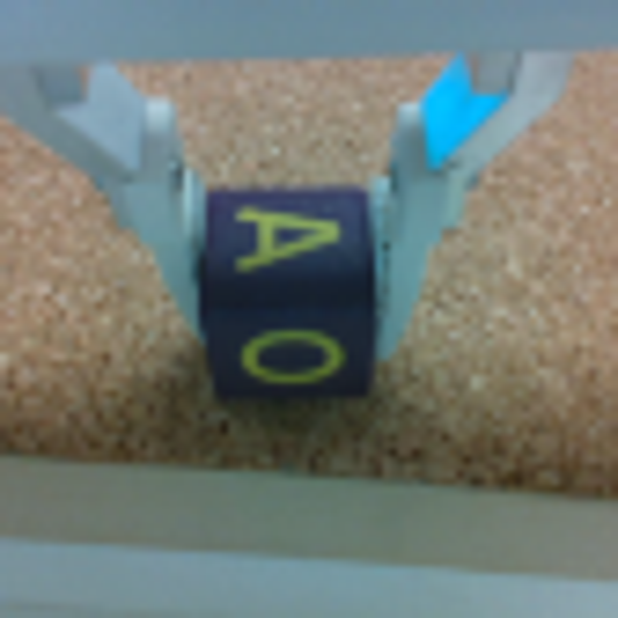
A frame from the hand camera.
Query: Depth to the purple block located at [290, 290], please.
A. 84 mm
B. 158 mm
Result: B.
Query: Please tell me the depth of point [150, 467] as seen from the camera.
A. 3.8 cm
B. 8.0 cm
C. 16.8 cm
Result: C.
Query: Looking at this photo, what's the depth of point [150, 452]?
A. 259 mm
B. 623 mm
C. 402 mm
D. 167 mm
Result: D.
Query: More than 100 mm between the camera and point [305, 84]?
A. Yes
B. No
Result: A.
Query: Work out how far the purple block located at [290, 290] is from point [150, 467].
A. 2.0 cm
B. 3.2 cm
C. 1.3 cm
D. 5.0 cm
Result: D.
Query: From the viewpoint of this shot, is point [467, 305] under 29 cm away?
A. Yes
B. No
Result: A.
